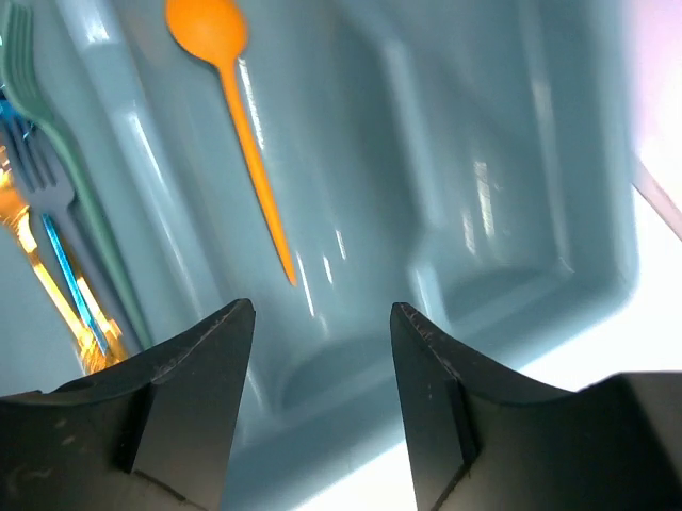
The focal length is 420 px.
1. What's the camera's distance to the gold-orange spoon seen at 240,117 in mm? Return JSON.
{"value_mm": 241}
2. What's the camera's distance to the point at 509,150 in mm? Return JSON.
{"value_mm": 285}
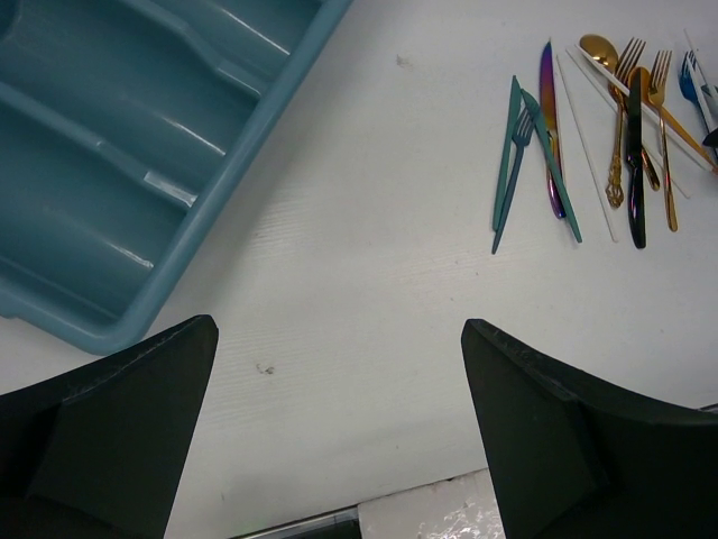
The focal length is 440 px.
3. What's the camera's distance to the point at 581,215 in mm? Return JSON.
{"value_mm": 491}
4. What's the camera's distance to the black utensil seen at 636,167 in mm? Return JSON.
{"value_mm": 507}
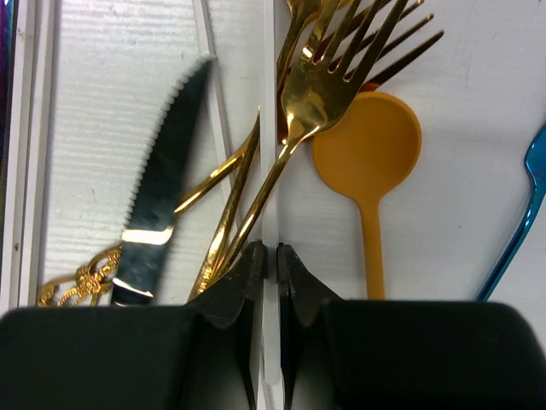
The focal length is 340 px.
5. What's the camera's distance to the point at 486,278 in mm? Return JSON.
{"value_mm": 158}
6. What's the camera's distance to the blue fork seen at 530,212 in mm? Return JSON.
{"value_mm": 148}
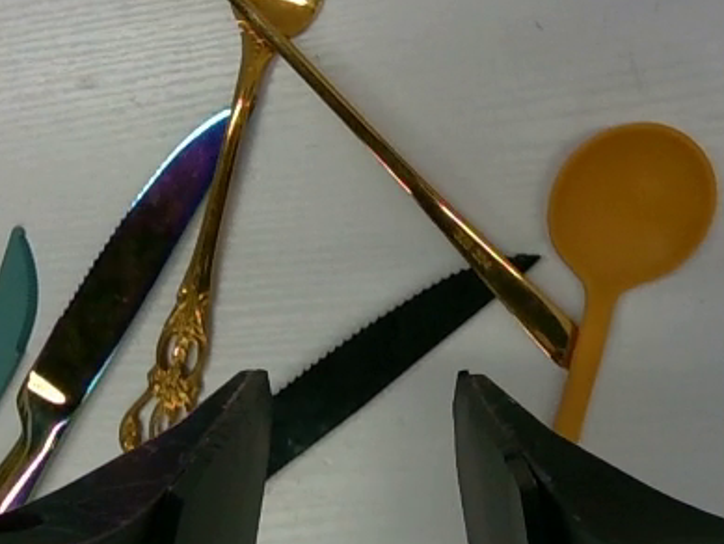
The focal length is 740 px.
7. What's the camera's distance to the point at 308,457 in mm? Return JSON.
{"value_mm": 218}
8. What's the camera's distance to the point at 159,60 in mm? Return JSON.
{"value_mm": 206}
